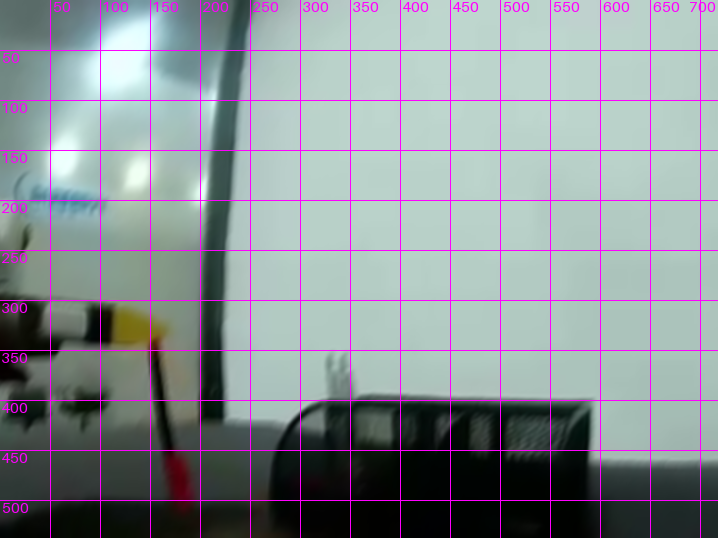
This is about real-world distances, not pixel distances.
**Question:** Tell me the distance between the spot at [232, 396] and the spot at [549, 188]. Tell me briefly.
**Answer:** approx 853 mm

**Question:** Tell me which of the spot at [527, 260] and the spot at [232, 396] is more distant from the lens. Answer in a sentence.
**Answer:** The spot at [232, 396] is farther.

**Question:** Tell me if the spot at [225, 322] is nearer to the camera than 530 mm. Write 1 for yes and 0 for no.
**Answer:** 0

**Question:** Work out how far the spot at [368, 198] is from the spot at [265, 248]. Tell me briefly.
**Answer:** Around 317 mm, point to point.

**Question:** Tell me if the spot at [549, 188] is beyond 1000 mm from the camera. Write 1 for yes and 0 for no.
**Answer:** 0

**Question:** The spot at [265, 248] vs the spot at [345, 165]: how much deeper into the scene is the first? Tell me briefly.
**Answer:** 134 mm.

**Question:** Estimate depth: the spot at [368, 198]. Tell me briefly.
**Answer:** 832 mm.

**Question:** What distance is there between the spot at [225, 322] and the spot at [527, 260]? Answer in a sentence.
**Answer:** I'd say 769 mm.

